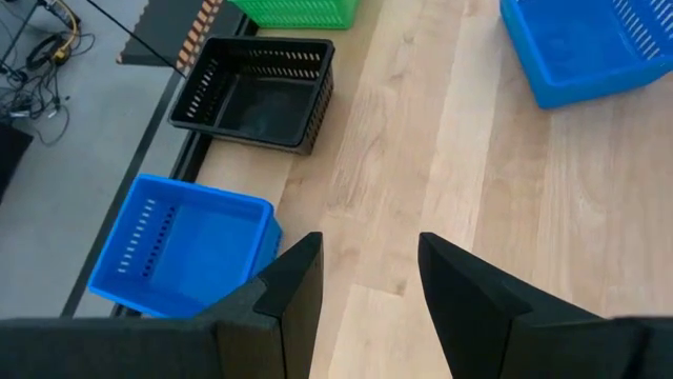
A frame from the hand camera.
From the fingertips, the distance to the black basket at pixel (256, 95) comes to 33 cm.
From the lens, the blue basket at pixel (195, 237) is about 35 cm away.
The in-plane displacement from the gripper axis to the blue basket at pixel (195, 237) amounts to 16 cm left and 11 cm down.
